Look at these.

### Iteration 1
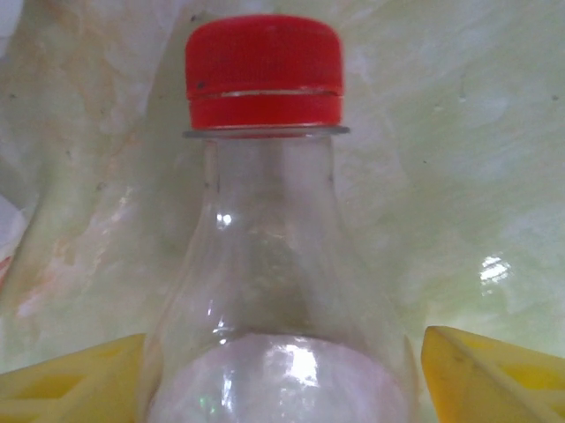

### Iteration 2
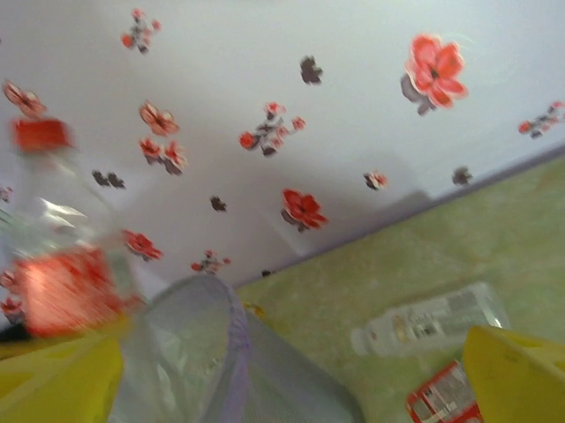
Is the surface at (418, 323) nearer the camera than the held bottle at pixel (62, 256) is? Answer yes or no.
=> no
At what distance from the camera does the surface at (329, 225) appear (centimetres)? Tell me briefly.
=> 71.7 cm or so.
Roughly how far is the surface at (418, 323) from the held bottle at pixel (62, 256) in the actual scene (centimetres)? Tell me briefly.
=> Best guess: 39.9 cm.
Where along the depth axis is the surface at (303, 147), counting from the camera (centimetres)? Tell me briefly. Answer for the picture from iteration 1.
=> Roughly 9.3 cm.
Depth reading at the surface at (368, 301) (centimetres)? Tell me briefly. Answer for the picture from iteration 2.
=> Roughly 58.7 cm from the viewpoint.
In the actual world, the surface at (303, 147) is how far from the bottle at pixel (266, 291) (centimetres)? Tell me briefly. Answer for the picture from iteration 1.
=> approx 4.3 cm
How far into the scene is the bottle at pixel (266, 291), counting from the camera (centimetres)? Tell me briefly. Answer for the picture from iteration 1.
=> Looks like 10.0 cm.
